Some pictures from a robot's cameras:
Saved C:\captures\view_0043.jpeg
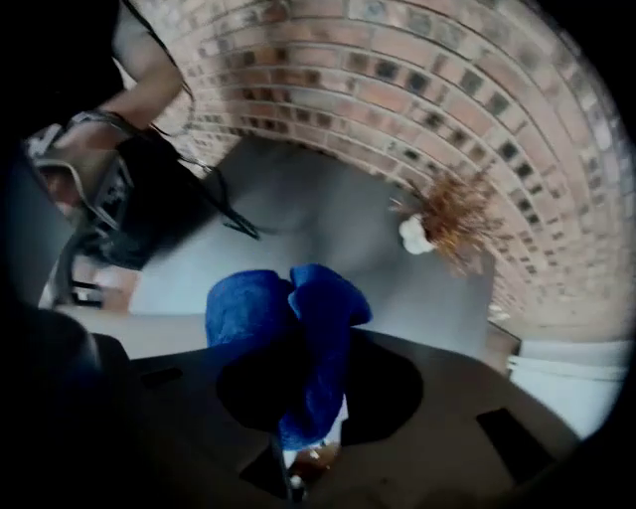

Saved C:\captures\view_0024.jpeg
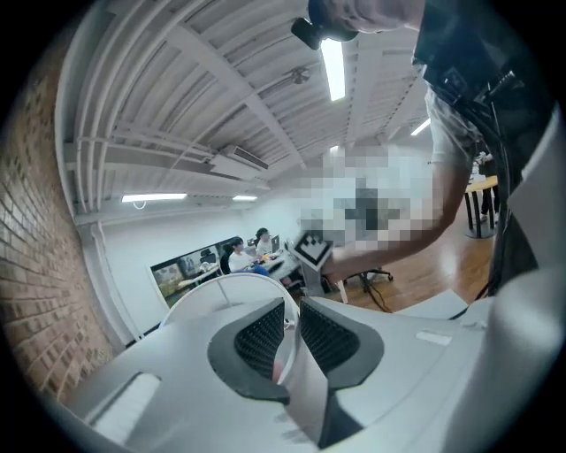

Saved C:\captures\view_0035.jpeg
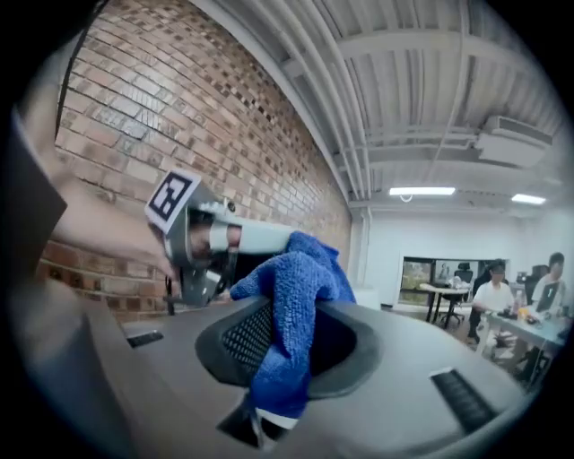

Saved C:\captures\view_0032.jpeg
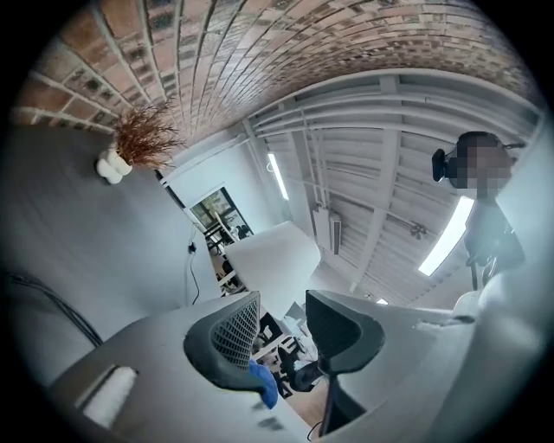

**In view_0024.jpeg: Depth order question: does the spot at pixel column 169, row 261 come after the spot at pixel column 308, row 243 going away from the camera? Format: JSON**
{"value": true}

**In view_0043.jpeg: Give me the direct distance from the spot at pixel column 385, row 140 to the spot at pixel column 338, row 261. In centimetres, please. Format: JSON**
{"value_cm": 35.1}

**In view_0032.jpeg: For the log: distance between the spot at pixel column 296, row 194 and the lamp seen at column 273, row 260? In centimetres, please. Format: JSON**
{"value_cm": 373.2}

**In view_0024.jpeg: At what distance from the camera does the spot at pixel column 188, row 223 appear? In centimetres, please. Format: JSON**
{"value_cm": 354.3}

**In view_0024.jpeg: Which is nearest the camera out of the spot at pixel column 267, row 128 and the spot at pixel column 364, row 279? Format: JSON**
{"value": "spot at pixel column 364, row 279"}

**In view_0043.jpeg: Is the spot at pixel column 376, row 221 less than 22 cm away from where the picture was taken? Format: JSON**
{"value": false}

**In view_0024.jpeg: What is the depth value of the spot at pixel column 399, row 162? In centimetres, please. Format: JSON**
{"value_cm": 352.2}

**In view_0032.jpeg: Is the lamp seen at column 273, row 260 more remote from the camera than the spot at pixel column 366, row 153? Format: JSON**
{"value": false}

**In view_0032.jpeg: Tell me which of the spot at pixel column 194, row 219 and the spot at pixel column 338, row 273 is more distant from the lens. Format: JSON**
{"value": "spot at pixel column 338, row 273"}

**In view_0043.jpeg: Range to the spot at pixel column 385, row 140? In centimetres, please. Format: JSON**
{"value_cm": 32.7}

